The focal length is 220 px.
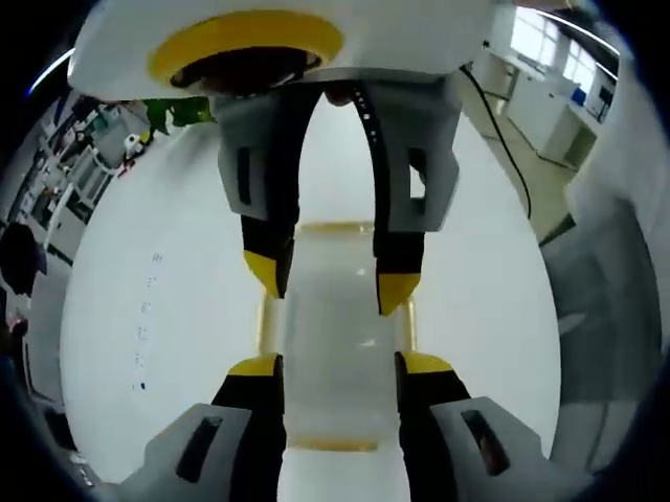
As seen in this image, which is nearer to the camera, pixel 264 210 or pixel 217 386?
pixel 264 210

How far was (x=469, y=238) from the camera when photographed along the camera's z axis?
0.829 ft

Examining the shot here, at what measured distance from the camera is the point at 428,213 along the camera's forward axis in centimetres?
8.1

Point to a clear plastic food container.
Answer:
[337,345]

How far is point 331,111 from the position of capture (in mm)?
413

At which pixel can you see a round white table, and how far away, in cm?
(157, 314), 23.0 cm

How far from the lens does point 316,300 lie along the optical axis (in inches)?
9.14

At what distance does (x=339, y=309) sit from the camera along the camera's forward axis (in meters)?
0.23

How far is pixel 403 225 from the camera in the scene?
0.09 m

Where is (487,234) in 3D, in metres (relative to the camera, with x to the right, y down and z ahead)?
(0.199, -0.023, 0.254)

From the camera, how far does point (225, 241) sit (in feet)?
0.90

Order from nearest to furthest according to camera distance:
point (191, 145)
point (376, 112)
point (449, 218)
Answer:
point (376, 112)
point (449, 218)
point (191, 145)

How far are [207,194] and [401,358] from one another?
0.38 meters

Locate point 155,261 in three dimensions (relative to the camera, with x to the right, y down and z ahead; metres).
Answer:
(-0.304, 0.017, 0.270)

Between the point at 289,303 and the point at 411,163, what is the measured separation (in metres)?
0.20

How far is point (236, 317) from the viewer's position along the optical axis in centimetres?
22.7

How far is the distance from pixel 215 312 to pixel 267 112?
24.0cm

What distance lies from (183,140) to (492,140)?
2351 millimetres

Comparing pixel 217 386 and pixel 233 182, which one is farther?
pixel 217 386
